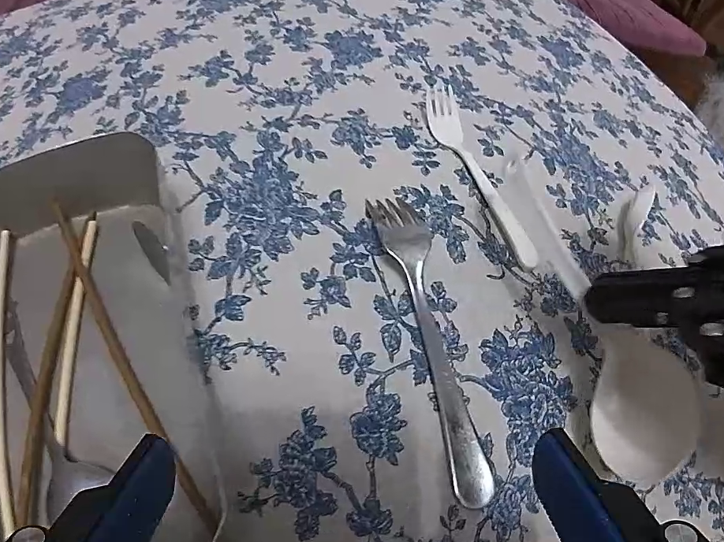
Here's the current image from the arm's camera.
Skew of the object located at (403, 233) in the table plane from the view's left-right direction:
76 deg
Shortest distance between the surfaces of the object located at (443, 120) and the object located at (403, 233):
4.4cm
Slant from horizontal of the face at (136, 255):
1 deg
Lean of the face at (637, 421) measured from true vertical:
33 deg
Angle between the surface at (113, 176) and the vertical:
1 deg
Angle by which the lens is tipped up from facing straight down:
36 deg
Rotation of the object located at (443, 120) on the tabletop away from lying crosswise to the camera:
78 deg
